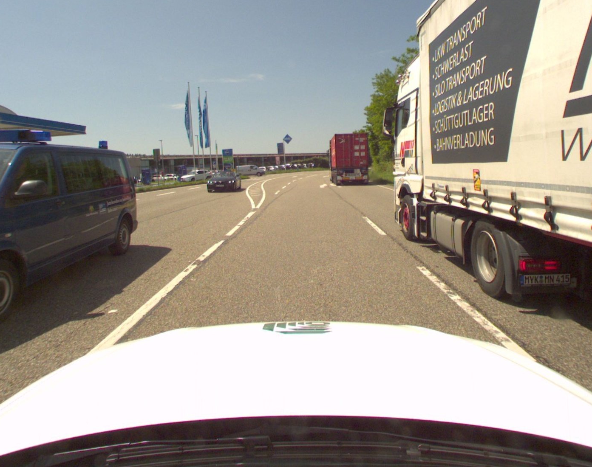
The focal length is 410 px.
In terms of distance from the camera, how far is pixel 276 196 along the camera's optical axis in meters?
22.3

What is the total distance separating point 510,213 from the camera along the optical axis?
13.6 ft

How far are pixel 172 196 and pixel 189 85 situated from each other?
68.7 ft

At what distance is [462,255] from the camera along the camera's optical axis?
5625 millimetres

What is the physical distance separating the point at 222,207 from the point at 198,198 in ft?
18.3

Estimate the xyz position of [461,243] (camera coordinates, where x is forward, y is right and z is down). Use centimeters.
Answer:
(558, 220, 11)

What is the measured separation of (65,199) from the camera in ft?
17.9

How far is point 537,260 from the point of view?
393cm

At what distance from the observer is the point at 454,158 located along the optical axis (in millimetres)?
5372

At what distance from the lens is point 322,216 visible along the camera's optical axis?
12.7m

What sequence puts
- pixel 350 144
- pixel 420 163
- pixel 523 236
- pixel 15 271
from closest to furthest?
pixel 523 236, pixel 15 271, pixel 420 163, pixel 350 144

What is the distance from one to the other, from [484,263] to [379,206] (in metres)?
10.6

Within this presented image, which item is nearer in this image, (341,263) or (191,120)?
(341,263)

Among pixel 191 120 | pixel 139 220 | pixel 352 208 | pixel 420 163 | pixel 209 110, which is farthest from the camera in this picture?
pixel 209 110

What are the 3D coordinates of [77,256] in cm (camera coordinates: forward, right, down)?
(591, -308, 31)

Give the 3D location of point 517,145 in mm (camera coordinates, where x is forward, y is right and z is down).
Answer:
(3818, 2087, -818)

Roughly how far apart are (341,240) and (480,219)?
351 centimetres

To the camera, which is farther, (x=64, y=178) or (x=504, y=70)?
(x=64, y=178)

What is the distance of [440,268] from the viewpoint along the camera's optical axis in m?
6.44

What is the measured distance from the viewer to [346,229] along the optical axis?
403 inches

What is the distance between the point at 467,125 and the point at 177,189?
93.6 feet

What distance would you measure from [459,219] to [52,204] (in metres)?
5.36

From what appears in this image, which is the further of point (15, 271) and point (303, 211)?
point (303, 211)
